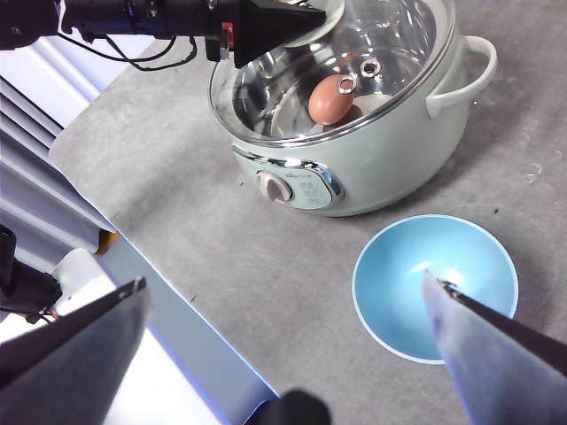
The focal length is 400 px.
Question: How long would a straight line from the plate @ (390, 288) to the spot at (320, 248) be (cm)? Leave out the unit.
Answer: 9.5

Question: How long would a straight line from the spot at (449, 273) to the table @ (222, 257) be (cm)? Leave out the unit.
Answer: 25.0

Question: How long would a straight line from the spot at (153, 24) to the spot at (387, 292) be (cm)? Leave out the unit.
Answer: 30.3

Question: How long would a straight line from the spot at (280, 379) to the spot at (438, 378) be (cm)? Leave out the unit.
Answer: 13.8

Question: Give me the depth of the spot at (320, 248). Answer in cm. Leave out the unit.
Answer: 42.5

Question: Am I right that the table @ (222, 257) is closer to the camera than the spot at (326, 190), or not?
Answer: no

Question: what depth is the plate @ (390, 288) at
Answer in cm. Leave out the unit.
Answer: 35.4

